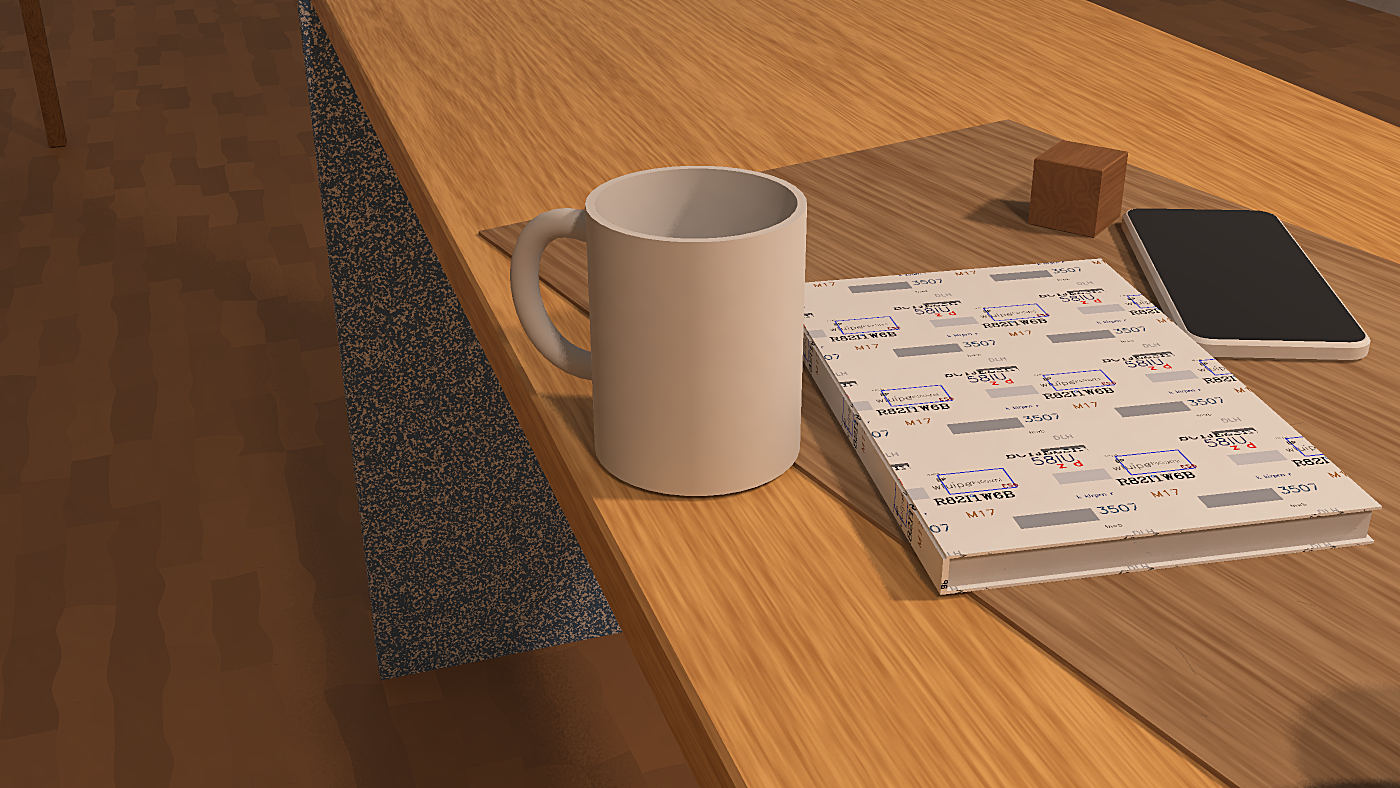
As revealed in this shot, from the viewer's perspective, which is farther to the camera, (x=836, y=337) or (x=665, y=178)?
(x=836, y=337)

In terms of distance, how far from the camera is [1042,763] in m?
0.391

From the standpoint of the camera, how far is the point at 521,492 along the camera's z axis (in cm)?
151.7

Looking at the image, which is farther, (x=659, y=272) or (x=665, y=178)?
(x=665, y=178)

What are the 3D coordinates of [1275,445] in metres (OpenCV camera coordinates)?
(0.188, 0.017, 0.506)

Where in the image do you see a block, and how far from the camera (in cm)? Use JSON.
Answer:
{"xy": [1077, 188], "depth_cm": 70.2}

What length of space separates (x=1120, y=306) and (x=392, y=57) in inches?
22.38

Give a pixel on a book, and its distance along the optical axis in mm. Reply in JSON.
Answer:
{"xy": [1061, 429], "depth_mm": 516}

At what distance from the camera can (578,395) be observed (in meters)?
0.573

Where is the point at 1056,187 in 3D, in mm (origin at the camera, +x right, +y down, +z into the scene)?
(163, -94, 708)

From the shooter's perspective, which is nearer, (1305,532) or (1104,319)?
(1305,532)

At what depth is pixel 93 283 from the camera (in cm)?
247.5

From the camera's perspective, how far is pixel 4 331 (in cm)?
231.3

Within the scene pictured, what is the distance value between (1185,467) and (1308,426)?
80 millimetres

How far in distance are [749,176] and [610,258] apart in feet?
0.223

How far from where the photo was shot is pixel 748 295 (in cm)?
47.6

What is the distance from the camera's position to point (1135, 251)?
2.245 feet

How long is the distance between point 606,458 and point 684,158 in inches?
13.15

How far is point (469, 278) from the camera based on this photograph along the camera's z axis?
0.678 m
